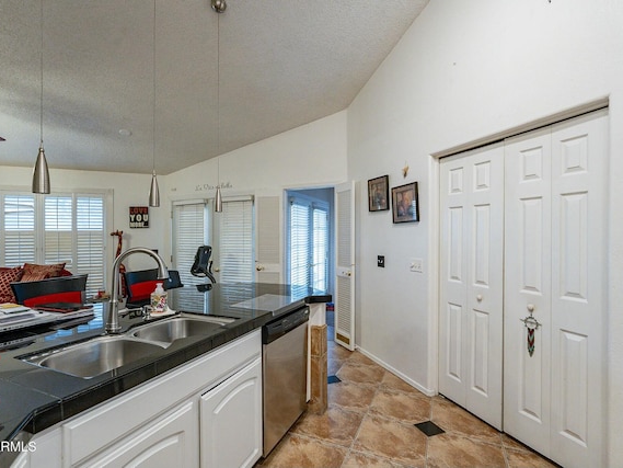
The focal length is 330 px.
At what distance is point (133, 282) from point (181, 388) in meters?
1.52

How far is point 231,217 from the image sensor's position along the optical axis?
16.5 ft

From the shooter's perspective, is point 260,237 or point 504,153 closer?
point 504,153

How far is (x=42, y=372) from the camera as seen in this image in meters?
0.99

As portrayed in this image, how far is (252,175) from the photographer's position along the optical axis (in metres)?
4.89

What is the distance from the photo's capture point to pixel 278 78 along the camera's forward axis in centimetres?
333

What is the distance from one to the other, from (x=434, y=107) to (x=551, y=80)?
907 millimetres

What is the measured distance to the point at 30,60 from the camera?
8.77 ft

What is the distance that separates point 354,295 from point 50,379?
10.4ft

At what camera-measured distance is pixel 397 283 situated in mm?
3106

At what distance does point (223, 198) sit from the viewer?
5073 millimetres

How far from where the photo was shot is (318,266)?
6.04 meters

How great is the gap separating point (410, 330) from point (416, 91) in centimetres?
211

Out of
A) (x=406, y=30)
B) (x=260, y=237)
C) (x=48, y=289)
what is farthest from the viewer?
(x=260, y=237)

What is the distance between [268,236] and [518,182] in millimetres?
3213

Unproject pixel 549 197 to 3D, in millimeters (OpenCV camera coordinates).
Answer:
(1389, -211, 1927)

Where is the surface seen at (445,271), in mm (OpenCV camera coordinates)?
(1081, 303, 2658)

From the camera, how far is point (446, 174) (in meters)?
2.65

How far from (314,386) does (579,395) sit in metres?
1.57

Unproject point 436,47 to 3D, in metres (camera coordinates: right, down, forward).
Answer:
(1.01, -1.51, 2.66)

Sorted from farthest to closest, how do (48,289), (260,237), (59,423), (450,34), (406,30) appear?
(260,237) > (406,30) > (450,34) > (48,289) > (59,423)

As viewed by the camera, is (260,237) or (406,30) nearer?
(406,30)
